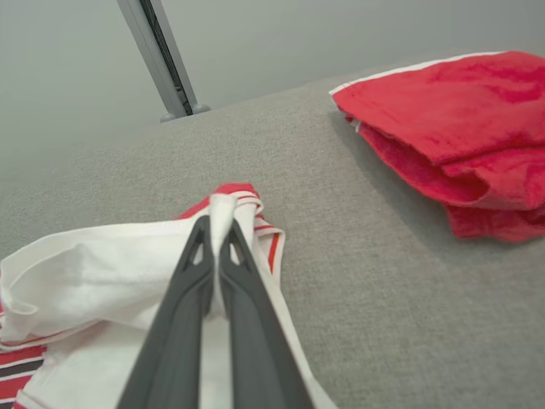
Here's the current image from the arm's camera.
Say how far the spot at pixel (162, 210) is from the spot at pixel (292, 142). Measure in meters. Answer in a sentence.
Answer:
A string stretched from the spot at pixel (162, 210) to the spot at pixel (292, 142) would measure 0.122 metres.
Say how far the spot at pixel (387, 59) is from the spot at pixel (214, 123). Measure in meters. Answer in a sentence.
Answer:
A string stretched from the spot at pixel (387, 59) to the spot at pixel (214, 123) would measure 0.460 metres.
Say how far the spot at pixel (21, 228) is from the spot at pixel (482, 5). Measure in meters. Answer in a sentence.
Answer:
A string stretched from the spot at pixel (21, 228) to the spot at pixel (482, 5) would measure 0.792 metres.
